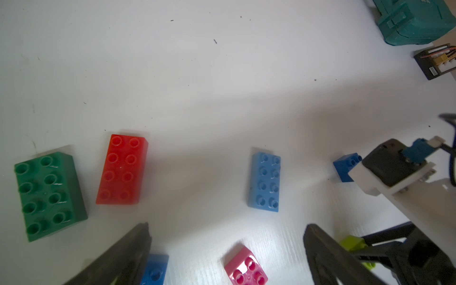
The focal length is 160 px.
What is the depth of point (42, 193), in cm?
13.8
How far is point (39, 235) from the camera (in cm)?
13.0
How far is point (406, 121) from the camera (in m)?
0.318
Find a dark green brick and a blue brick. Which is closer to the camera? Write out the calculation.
Dark green brick: pixel (49, 190), depth ≈ 14.0 cm
Blue brick: pixel (265, 177), depth ≈ 19.3 cm
Depths: 14.0 < 19.3
Answer: dark green brick
